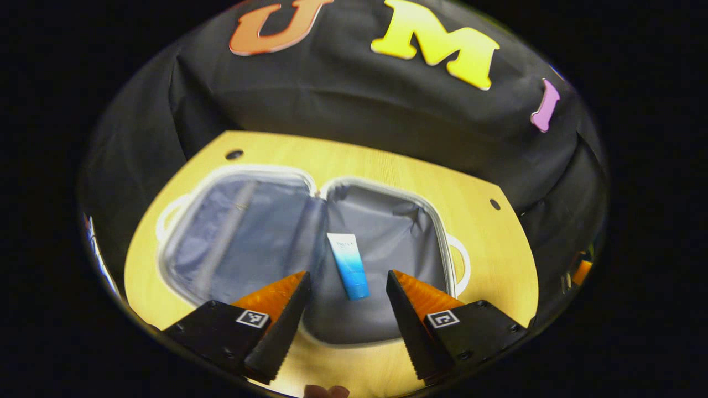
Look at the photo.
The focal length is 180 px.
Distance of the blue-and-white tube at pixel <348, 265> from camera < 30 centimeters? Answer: yes
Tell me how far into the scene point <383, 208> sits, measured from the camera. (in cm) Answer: around 31.6 centimeters
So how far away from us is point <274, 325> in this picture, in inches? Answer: around 2.4 inches
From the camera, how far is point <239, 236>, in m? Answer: around 0.199 meters
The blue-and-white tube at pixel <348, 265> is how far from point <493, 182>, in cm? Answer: around 71.5 centimeters
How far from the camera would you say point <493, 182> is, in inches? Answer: around 22.4 inches
